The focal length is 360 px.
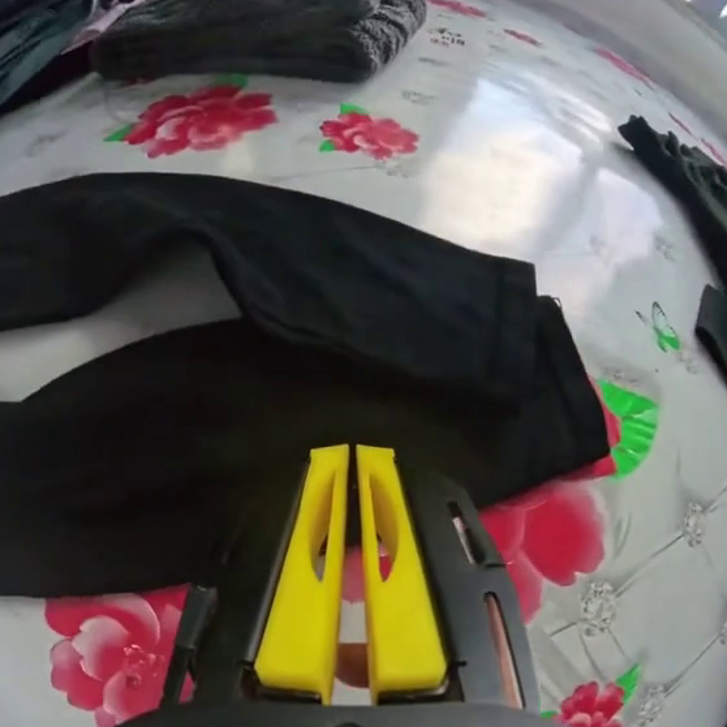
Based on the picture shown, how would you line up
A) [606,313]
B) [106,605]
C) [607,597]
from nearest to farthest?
[106,605]
[607,597]
[606,313]

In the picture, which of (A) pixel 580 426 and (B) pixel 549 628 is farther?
(A) pixel 580 426

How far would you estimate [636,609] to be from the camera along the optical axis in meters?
0.189

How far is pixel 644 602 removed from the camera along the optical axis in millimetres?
192

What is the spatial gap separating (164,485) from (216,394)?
0.207ft

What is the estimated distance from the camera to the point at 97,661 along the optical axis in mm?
136

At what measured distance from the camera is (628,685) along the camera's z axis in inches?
6.38

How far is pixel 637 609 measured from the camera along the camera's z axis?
0.621ft

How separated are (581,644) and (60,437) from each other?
1.250 feet

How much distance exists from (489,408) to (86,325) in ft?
0.951

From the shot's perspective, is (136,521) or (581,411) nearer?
(136,521)

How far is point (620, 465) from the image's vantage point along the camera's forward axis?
23.4 cm

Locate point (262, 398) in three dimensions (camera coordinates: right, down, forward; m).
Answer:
(-0.060, 0.019, 0.214)

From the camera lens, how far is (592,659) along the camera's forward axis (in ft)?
0.559

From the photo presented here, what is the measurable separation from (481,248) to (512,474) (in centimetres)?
18.6

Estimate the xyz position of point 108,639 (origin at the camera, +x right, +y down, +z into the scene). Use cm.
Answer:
(-15.9, 15.9, 14.4)

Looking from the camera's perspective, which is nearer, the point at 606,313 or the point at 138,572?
the point at 138,572

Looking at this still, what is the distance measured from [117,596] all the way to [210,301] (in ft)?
0.669

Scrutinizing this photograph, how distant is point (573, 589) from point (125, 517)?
29.6 cm

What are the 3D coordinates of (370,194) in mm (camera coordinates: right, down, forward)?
(8, -146, 307)

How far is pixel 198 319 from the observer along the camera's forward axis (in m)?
0.237

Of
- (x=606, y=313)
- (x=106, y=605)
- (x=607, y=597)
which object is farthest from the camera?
(x=606, y=313)

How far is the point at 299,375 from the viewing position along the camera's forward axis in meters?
0.222
